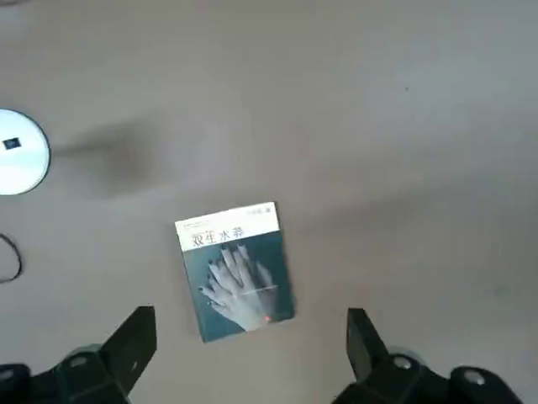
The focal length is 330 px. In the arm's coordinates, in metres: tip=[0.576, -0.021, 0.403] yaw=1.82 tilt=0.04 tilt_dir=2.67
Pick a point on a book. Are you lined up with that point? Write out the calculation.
Book: pixel (232, 248)
Where the gripper would land: (264, 213)
Gap right in the picture ~ -0.053 m
Gap up in the picture ~ -0.058 m
Picture right, in the arm's axes = (cos(yaw), sin(yaw)) = (cos(1.82), sin(1.82)) = (-0.247, 0.969)
Picture up, in the arm's axes = (-sin(yaw), cos(yaw)) = (-0.969, -0.247)
Move = gap right * picture right + gap up * picture up = -0.053 * (-0.247, 0.969) + (-0.058) * (-0.969, -0.247) = (0.069, -0.037) m
Target = tip + move = (0.576, -0.021) + (0.069, -0.037) = (0.645, -0.058) m
Length of the move = sqrt(0.069**2 + (-0.037)**2) = 0.078 m
Lined up (within 0.02 m)? 0.078 >= 0.02, so no
